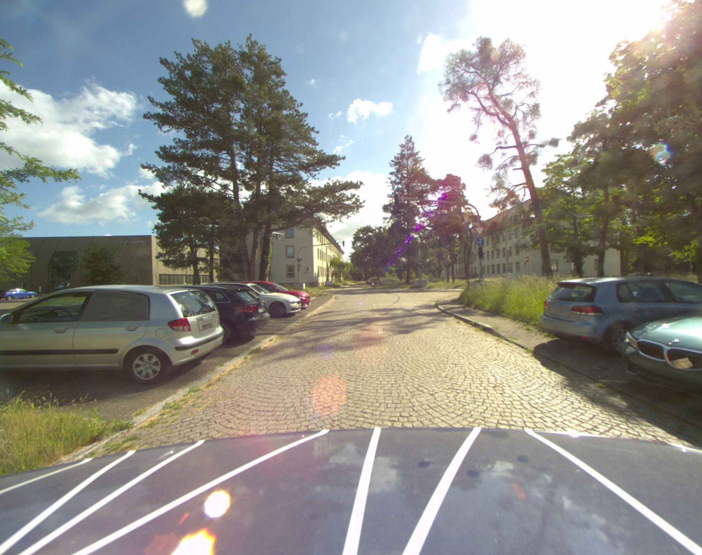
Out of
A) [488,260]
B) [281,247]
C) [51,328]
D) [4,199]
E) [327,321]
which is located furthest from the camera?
[488,260]

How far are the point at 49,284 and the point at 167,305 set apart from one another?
71.9 m

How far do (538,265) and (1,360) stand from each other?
61.2 metres

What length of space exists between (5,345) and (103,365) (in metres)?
1.30

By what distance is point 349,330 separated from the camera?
379 inches

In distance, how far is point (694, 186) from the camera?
727 cm

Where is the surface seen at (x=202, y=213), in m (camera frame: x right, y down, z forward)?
(-9.92, -4.36, 21.25)

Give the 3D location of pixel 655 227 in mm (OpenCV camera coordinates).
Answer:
(19994, -3283, 17440)

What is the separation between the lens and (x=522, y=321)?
8677mm

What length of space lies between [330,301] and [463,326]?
12.9 m

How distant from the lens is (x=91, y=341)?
4.66 m

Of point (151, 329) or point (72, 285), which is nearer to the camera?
point (151, 329)

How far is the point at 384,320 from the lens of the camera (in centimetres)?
1140

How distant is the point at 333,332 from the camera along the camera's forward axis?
9.48 meters

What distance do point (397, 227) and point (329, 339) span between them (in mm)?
39322

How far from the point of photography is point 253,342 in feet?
27.6

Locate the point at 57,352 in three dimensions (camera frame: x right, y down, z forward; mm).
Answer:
(-4200, 1083, 4684)

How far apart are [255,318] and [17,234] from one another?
680 centimetres

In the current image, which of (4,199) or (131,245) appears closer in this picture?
(4,199)

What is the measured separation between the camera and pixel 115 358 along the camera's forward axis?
15.4ft

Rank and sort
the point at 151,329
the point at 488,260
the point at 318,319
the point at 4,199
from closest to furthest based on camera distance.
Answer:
1. the point at 151,329
2. the point at 4,199
3. the point at 318,319
4. the point at 488,260

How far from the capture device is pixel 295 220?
83.3 ft

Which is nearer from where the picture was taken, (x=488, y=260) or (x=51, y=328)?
(x=51, y=328)
